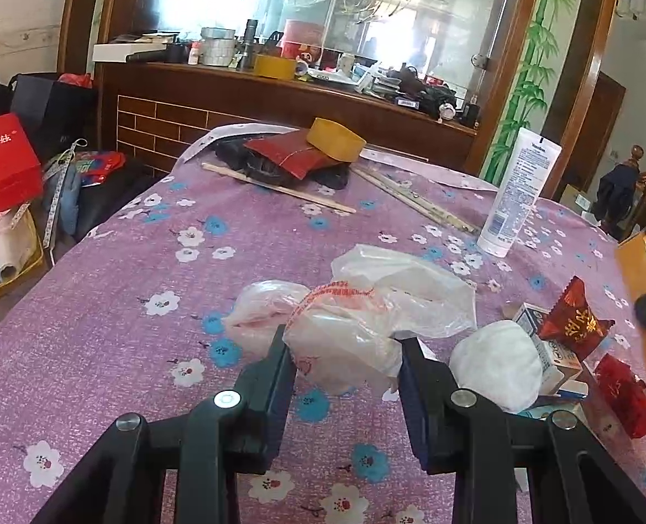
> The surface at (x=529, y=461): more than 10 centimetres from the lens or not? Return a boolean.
False
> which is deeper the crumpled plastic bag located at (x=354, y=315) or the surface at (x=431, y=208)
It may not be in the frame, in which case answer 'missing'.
The surface at (x=431, y=208) lies farther out.
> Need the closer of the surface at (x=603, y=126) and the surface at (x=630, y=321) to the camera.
That's the surface at (x=630, y=321).
